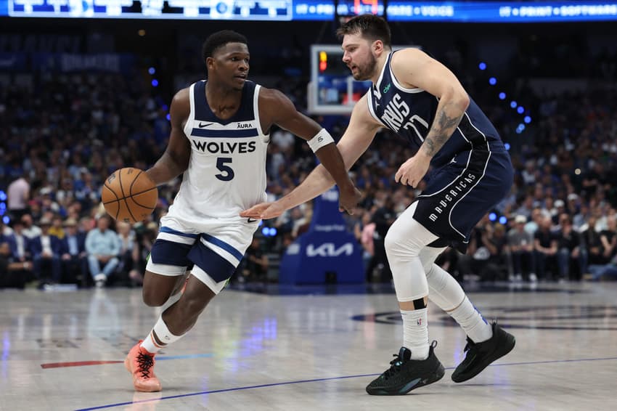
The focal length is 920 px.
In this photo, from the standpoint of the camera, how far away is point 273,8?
69.6ft

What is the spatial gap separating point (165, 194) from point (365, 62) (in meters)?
12.9

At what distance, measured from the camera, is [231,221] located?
210 inches

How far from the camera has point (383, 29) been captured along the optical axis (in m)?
5.29

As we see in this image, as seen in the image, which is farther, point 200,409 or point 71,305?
point 71,305

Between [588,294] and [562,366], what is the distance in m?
7.89

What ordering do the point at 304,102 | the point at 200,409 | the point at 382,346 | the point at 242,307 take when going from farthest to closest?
the point at 304,102 → the point at 242,307 → the point at 382,346 → the point at 200,409

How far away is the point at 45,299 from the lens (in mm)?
12688

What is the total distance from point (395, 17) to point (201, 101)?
60.4 ft

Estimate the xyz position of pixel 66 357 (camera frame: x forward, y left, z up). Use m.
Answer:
(6.65, 1.76, -1.10)

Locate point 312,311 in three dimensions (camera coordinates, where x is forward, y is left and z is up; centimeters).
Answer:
(1059, -5, -123)

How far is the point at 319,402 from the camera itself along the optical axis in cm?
468

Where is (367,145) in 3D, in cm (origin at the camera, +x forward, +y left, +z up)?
(573, -37, 37)

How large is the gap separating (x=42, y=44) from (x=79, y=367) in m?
21.6

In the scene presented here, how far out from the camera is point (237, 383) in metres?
5.39

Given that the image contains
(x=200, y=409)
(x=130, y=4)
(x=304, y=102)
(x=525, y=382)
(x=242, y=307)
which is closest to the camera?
(x=200, y=409)

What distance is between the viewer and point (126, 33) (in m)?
28.6

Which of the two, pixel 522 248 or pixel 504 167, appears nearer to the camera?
pixel 504 167

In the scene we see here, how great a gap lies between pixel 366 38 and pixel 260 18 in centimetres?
1616

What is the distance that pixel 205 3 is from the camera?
2089 cm

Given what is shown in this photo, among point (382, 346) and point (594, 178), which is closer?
point (382, 346)

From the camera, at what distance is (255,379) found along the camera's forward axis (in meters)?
5.53

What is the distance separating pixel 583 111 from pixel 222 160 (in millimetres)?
23090
